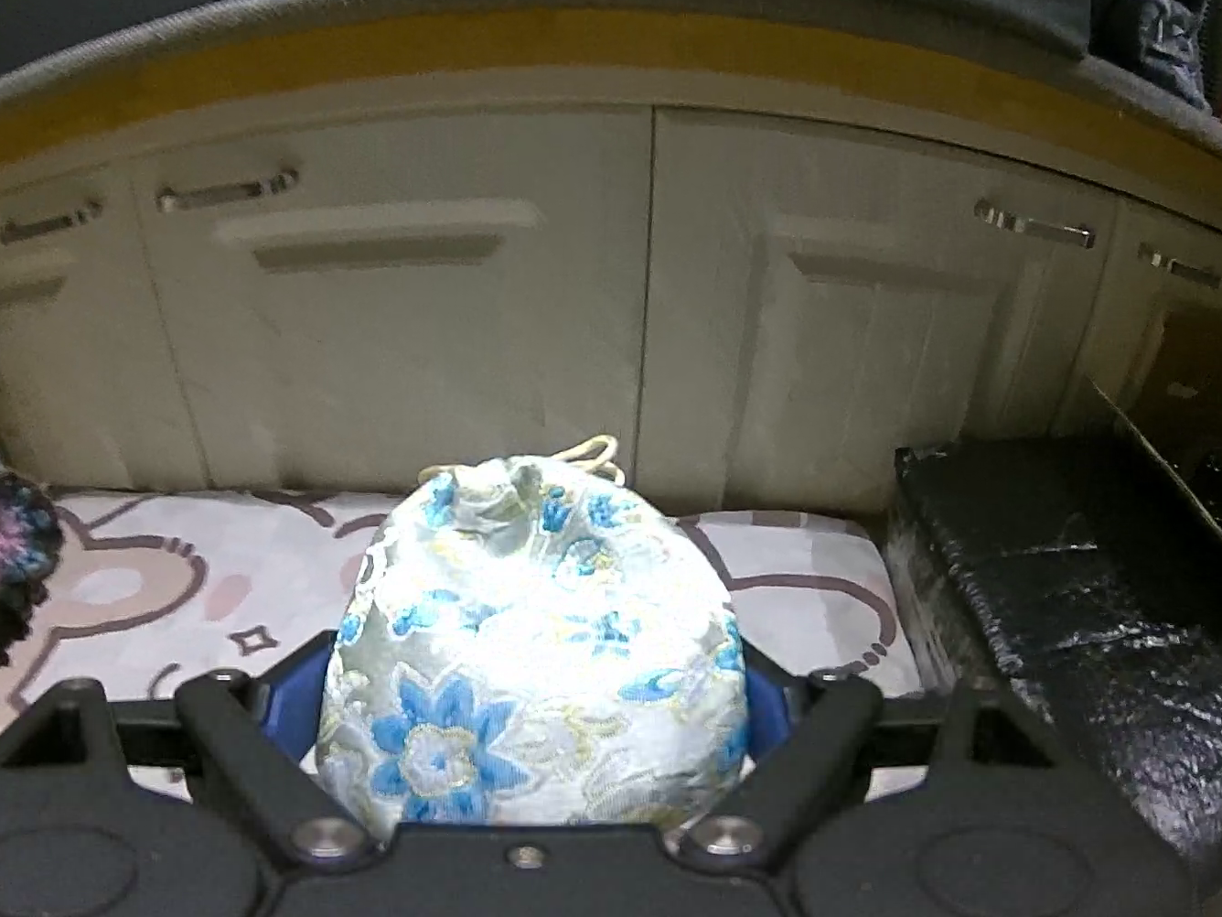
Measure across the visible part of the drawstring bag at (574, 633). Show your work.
True size ≈ 7.0 cm
Edge pixels: (335, 643), (737, 627)
Apparent size = √((737 - 335)² + (643 - 627)²) = 402 px
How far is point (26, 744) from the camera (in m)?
0.065
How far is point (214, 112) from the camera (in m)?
0.330
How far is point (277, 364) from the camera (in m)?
0.454
